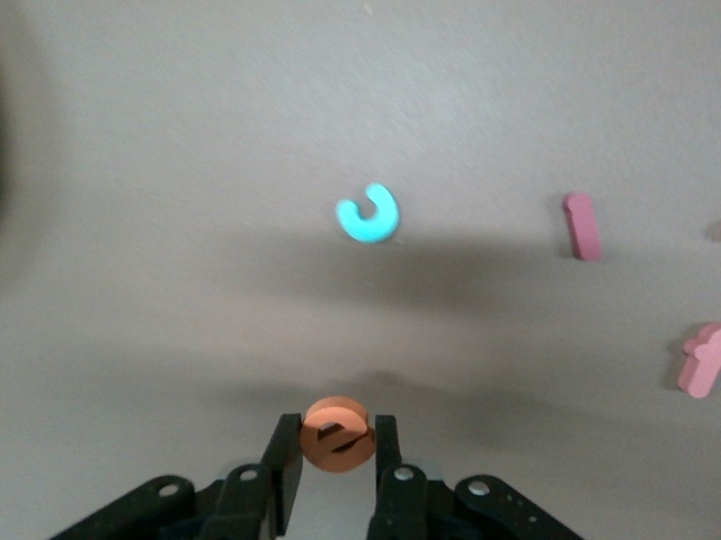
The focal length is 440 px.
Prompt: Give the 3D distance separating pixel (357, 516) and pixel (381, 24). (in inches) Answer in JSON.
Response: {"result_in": 9.1}

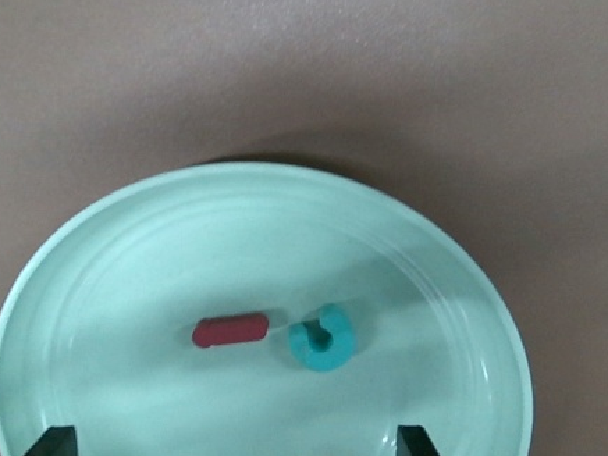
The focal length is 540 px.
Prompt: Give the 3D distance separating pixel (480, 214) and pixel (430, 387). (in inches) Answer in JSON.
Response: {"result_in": 2.7}

